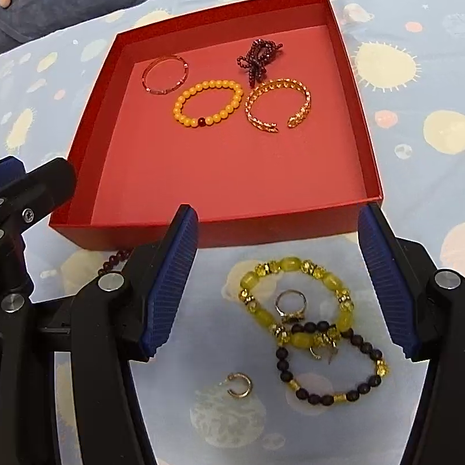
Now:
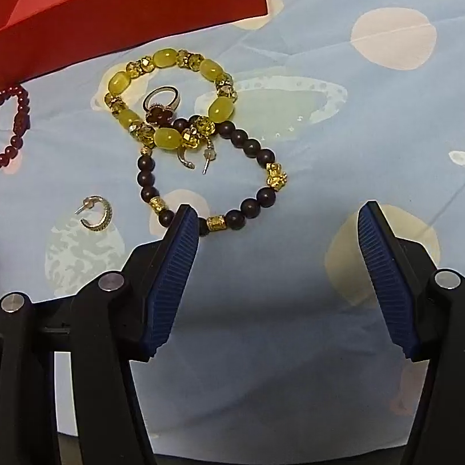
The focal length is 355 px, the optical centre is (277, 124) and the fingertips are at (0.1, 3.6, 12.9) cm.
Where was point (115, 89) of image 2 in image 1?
[246, 286]
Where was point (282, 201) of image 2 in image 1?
[386, 384]
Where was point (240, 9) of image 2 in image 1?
[353, 225]
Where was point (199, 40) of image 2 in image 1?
[318, 248]
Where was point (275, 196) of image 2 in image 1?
[381, 380]
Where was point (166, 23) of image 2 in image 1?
[288, 232]
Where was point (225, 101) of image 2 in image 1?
[347, 314]
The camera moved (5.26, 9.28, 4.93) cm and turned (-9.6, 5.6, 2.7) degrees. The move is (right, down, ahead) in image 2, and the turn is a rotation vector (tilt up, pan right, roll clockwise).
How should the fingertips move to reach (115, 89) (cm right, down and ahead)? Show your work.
Match in image 1: (246, 286)
Lens distortion: too large to triangulate
Depth by eye ≈ 18.5 cm
Right of the camera ≈ -9.2 cm
Down from the camera ≈ -2.0 cm
Offset = (right, down, depth) − fingertips = (-9.2, -2.0, 18.5) − (0.1, 3.6, 12.9) = (-9.3, -5.6, 5.6) cm
Between the fingers? no
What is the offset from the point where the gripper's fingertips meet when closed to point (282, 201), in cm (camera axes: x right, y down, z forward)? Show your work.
Match in image 1: (386, 384)
Lens distortion: too large to triangulate
Depth by eye ≈ 14.7 cm
Right of the camera = (x − centre x) × depth / focal length = (282 − 277) × 14.7 / 355 = 0.2 cm
Down from the camera = (y − centre y) × depth / focal length = (201 − 124) × 14.7 / 355 = 3.2 cm
Offset = (right, down, depth) − fingertips = (0.2, 3.2, 14.7) − (0.1, 3.6, 12.9) = (0.1, -0.4, 1.8) cm
Between the fingers? no
